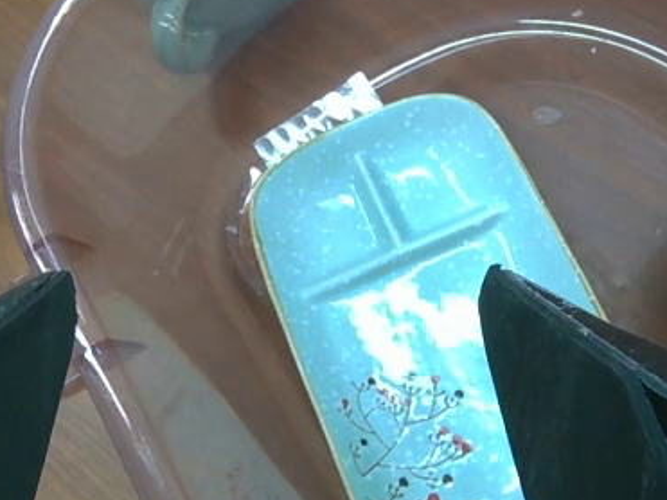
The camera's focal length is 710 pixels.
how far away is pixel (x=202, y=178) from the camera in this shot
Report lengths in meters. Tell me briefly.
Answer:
Pixel (x=202, y=178) sits 0.389m from the camera.
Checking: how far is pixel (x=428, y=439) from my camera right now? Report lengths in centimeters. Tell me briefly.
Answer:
Pixel (x=428, y=439) is at a depth of 33.6cm.
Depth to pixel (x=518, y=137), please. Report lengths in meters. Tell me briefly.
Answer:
Pixel (x=518, y=137) appears at a camera distance of 0.376m.
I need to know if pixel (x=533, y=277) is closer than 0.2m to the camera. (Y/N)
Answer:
N
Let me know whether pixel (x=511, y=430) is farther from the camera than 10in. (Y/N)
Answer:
N
